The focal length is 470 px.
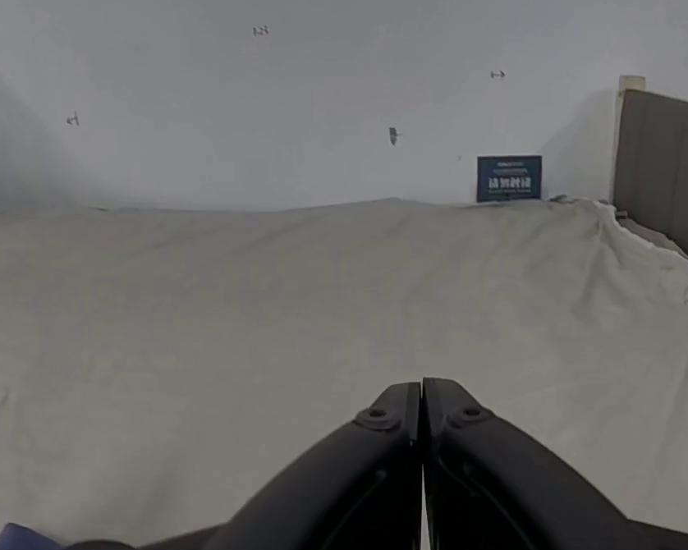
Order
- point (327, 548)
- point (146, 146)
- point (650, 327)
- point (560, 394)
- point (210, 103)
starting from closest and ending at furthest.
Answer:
point (327, 548) < point (560, 394) < point (650, 327) < point (210, 103) < point (146, 146)

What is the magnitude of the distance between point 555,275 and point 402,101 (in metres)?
0.616

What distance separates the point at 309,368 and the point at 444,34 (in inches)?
34.14

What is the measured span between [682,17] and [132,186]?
166.9 centimetres

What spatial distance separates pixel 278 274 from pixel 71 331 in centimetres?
38.5

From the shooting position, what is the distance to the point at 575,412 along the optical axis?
19.02 inches

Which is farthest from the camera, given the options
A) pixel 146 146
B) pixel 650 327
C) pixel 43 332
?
pixel 146 146

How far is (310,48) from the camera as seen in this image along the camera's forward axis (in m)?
1.080

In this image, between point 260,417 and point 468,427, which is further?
point 260,417

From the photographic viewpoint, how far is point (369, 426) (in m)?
0.091

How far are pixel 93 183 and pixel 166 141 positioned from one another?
0.316 m

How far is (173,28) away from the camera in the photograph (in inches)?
43.15

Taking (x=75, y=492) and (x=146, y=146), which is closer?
(x=75, y=492)

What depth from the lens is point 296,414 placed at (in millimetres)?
549

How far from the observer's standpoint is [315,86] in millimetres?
1124

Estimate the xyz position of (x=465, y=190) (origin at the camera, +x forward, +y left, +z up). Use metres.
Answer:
(1.198, -0.324, 0.224)

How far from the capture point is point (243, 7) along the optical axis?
105.2 centimetres

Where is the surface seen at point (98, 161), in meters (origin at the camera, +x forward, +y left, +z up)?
(1.302, 0.769, 0.310)

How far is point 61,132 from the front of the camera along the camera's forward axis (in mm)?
1279

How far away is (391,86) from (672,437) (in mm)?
988

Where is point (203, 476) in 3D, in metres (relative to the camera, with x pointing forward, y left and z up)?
(0.473, 0.156, -0.220)

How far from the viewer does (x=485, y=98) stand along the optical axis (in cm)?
108.3

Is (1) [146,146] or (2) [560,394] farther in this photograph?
(1) [146,146]
